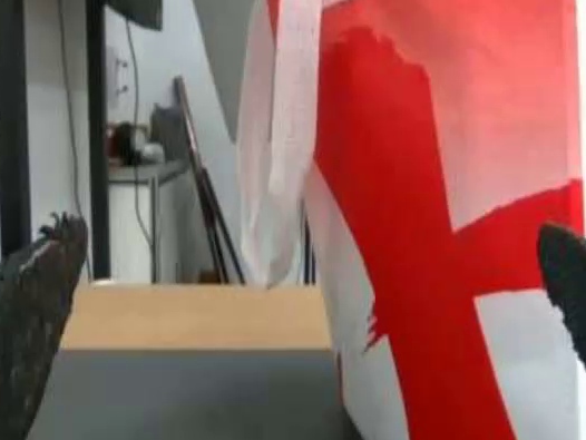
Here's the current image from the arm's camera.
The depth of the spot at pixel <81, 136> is 137.9 cm.
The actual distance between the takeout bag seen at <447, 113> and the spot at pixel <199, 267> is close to 287.2 cm.
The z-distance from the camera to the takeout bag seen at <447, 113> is 22.6 cm.
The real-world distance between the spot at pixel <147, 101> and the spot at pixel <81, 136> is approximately 160.9 cm.
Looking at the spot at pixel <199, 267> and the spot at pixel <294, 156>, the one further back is the spot at pixel <199, 267>.
